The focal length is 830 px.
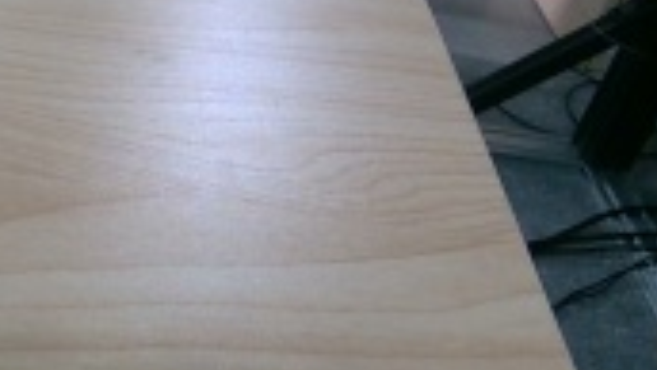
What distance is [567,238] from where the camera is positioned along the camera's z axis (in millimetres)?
1347

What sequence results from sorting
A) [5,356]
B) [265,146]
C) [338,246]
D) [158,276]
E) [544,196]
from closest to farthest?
[5,356] < [158,276] < [338,246] < [265,146] < [544,196]

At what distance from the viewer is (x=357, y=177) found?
0.214 metres

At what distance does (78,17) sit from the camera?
0.800 feet

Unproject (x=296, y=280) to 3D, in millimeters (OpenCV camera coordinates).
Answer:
(-7, 20, 180)

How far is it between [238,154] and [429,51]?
93 millimetres

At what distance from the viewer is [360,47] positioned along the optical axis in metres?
0.268

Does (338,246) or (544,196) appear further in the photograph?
(544,196)

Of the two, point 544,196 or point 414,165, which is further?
point 544,196

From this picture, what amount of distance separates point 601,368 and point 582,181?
0.446 meters

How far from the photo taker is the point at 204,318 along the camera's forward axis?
16.5 cm

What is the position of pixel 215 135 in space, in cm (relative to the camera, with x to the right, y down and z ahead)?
(-2.9, -1.3, 21.3)

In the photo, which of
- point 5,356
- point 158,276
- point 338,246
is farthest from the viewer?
point 338,246

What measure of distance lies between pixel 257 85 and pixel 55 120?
0.197 feet

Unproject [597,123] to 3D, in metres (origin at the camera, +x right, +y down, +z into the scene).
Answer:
(0.458, -0.108, 1.528)

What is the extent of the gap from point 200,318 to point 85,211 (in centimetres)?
3.8

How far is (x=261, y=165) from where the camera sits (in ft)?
0.682

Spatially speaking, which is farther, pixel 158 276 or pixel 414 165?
pixel 414 165

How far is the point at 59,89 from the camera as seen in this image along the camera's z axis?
0.213 m

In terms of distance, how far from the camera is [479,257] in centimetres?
20.0

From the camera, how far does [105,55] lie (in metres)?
0.231

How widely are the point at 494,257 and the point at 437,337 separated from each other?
0.106 ft
